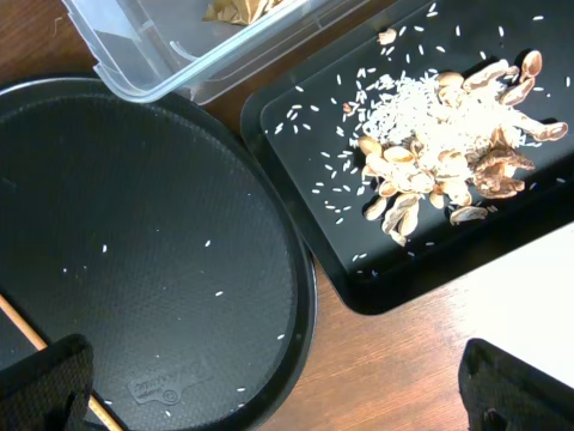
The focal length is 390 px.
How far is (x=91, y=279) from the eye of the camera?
1.106ft

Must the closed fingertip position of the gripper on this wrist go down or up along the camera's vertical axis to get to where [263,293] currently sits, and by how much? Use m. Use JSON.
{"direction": "down", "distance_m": 0.033}

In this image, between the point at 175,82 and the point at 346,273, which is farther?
the point at 346,273

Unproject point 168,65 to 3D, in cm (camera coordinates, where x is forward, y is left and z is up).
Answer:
(27.1, 8.4, 10.6)

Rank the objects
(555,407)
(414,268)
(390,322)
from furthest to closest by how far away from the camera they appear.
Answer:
(390,322)
(414,268)
(555,407)

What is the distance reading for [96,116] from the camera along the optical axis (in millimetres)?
299

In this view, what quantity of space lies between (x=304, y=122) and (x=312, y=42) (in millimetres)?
57

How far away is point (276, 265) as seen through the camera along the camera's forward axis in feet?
1.067

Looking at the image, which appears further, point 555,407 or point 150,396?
point 150,396

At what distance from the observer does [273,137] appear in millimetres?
299

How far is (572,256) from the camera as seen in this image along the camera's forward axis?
320 mm

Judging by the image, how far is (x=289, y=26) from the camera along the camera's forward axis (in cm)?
27.4

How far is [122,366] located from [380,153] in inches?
11.91

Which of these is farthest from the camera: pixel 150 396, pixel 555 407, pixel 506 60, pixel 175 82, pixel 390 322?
pixel 150 396

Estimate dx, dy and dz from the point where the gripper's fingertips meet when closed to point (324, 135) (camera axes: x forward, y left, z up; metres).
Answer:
(0.202, -0.032, 0.095)

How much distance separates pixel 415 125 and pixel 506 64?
73 millimetres

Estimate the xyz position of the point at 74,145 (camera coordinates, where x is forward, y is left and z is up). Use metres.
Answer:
(0.306, 0.171, 0.056)

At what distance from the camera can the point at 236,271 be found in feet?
1.078

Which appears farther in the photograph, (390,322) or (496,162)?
(390,322)

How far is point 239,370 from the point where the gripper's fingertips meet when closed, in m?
0.286

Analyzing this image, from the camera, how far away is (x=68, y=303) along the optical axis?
345mm

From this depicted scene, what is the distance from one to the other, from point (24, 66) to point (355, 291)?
320 millimetres

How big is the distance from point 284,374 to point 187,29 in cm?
29.6

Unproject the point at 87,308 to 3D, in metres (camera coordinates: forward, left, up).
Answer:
(0.345, 0.181, -0.084)

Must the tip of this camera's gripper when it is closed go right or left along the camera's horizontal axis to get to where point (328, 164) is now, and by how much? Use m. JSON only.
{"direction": "right", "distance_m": 0.035}

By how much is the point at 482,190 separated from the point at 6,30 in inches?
14.97

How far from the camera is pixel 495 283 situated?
0.329 m
